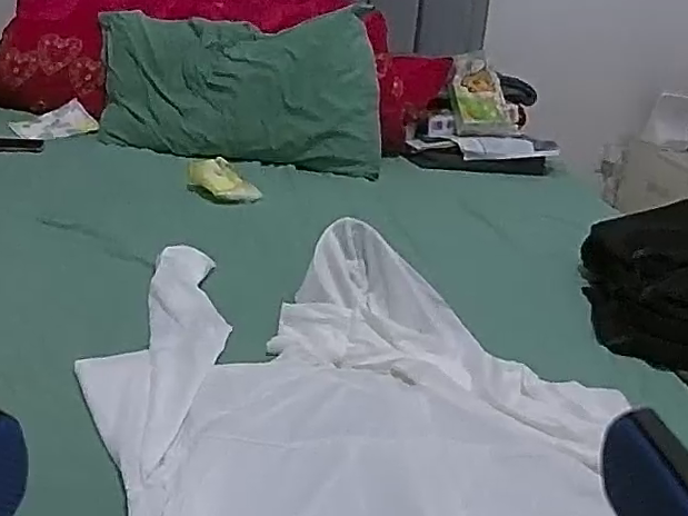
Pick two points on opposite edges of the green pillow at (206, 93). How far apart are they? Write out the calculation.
True span ≈ 62.6 cm
Edges: (106, 95), (378, 92)
Span in the image = √((378 - 106)² + (95 - 92)²) = 272 px
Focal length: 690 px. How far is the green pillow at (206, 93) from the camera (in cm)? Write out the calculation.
Distance = focal length × true span / span in the image = 690 × 62.6 / 272 = 158.8 cm
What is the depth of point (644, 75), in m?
2.451
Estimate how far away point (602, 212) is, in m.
1.410
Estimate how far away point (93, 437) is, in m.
0.556
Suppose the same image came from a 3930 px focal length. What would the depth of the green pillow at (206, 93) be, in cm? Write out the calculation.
Distance = focal length × true span / span in the image = 3930 × 62.6 / 272 = 904.5 cm
